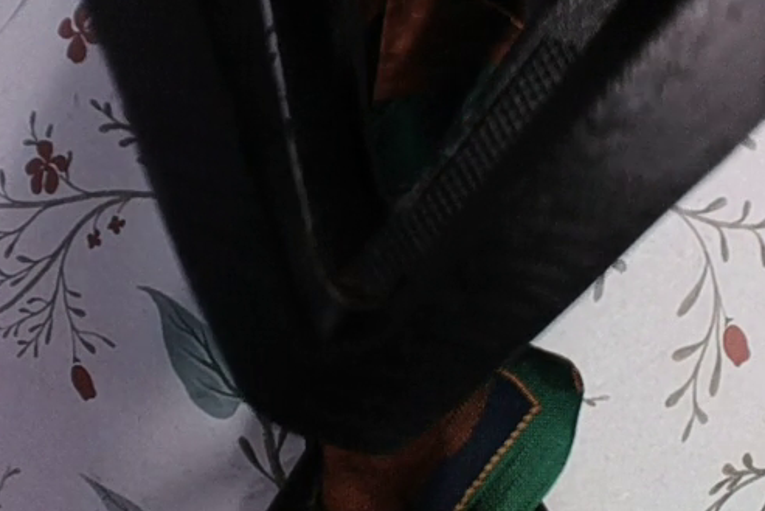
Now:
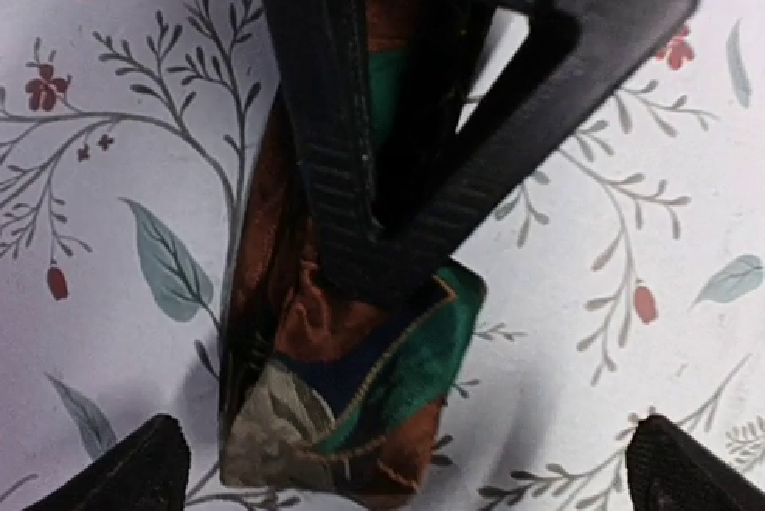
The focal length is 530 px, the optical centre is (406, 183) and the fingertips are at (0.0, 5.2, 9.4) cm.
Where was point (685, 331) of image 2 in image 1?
out of view
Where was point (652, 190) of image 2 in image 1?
[736, 214]
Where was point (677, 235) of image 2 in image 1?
out of view
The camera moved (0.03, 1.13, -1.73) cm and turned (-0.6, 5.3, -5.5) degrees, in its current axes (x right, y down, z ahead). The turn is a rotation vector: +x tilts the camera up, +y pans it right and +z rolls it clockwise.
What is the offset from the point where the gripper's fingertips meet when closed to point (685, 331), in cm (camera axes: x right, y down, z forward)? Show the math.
In image 1: out of view, so can't triangulate
Depth ≈ 12.9 cm
Right of the camera ≈ 7.7 cm
Down from the camera ≈ 4.1 cm
Offset = (right, down, depth) - fingertips = (7.7, 4.1, 12.9) - (0.0, 5.2, 9.4) = (7.7, -1.1, 3.5) cm
Is that point where the fingertips would close? no
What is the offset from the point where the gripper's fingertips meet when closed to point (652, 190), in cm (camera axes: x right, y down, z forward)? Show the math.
In image 1: (736, 214)
Lens distortion: too large to triangulate
Depth ≈ 13.4 cm
Right of the camera ≈ 6.7 cm
Down from the camera ≈ 0.2 cm
Offset = (right, down, depth) - fingertips = (6.7, 0.2, 13.4) - (0.0, 5.2, 9.4) = (6.7, -5.0, 4.0) cm
Is that point where the fingertips would close? no
